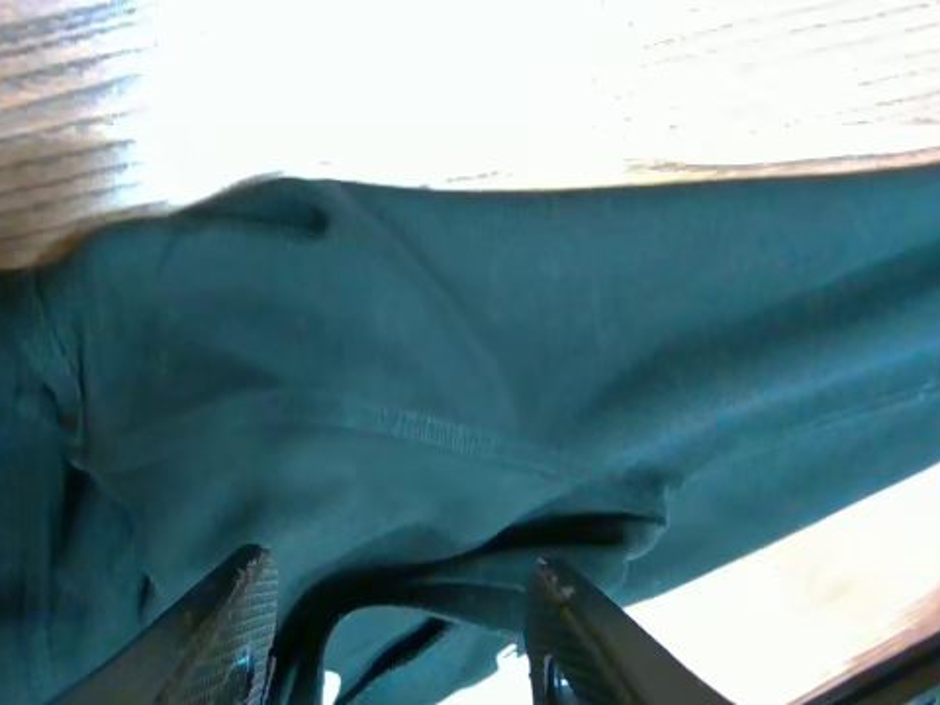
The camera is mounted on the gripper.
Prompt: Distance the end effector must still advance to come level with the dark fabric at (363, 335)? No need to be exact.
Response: About 11 cm along the axis.

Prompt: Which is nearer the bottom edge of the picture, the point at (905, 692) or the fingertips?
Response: The point at (905, 692) is closer to the bottom edge than the fingertips.

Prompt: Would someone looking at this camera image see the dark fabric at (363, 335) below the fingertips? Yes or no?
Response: No.

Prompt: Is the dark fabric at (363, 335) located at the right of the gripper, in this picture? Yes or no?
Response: no

